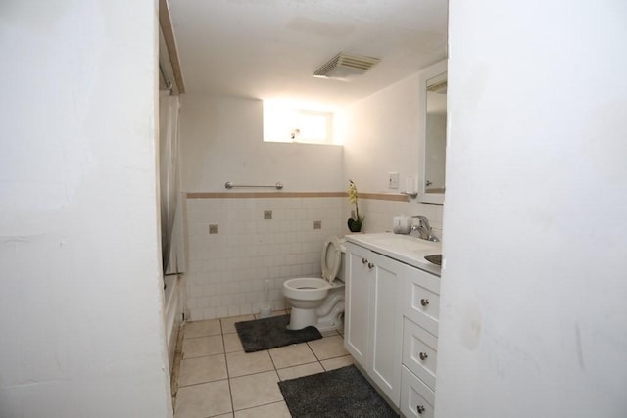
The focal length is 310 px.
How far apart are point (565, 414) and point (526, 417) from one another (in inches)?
3.5

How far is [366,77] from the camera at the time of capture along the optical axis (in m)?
2.31

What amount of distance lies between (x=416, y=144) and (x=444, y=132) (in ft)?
0.71

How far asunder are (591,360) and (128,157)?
1.14m

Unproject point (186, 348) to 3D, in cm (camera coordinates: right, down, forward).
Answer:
(-100, 110, 242)

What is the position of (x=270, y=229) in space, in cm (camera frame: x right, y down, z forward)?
(-43, 21, 311)

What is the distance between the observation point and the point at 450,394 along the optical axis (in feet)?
2.94

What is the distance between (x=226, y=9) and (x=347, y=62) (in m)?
0.84

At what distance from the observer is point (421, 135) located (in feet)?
7.08

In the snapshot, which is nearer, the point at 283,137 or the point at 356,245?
the point at 356,245

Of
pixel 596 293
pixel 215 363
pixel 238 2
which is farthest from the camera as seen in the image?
pixel 215 363

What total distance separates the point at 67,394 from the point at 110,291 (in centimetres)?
31

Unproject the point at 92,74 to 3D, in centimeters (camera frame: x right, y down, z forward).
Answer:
(-58, -35, 81)

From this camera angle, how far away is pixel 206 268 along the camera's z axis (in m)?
2.93

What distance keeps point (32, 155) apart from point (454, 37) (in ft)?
3.86

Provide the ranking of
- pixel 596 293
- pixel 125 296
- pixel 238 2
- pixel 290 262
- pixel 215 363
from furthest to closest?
1. pixel 290 262
2. pixel 215 363
3. pixel 238 2
4. pixel 125 296
5. pixel 596 293

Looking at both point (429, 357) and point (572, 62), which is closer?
point (572, 62)

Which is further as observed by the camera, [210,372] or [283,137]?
[283,137]

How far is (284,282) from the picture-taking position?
2904 millimetres

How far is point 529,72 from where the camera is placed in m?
0.67

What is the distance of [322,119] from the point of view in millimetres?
3453

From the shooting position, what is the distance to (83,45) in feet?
2.63

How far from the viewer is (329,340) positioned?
2572mm
